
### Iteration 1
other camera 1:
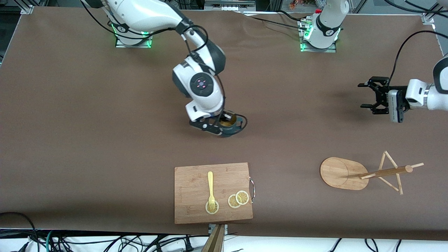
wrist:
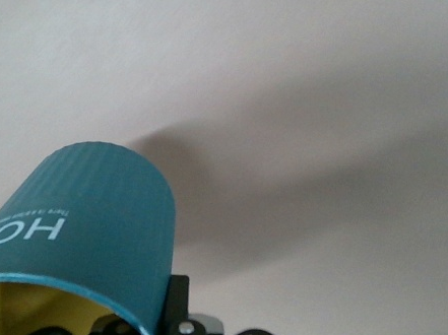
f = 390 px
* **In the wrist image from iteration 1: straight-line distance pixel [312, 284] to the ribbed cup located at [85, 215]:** 0.207 metres

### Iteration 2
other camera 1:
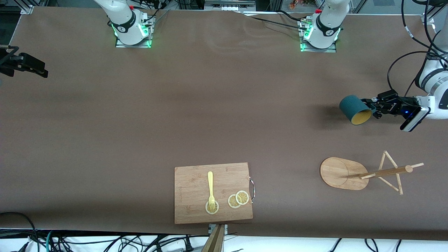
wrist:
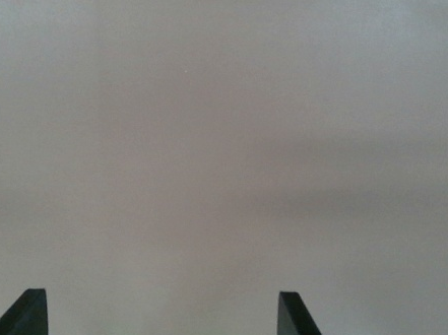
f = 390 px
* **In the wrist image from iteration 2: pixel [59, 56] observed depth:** 0.543 metres
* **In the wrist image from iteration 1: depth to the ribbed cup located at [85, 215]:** 0.124 metres
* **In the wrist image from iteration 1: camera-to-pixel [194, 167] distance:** 0.264 metres
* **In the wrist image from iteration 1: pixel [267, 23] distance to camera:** 0.239 metres
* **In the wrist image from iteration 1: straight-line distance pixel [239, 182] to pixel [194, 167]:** 0.032 metres
